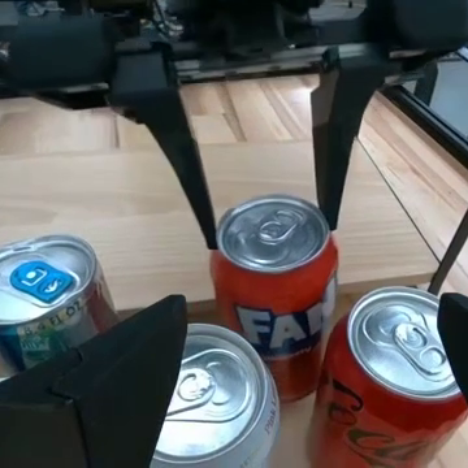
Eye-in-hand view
sideways offset of the silver can @ (34, 294) from fingertips ... 10.3cm to the left.
the silver can @ (34, 294) z-depth ... 15.9cm.
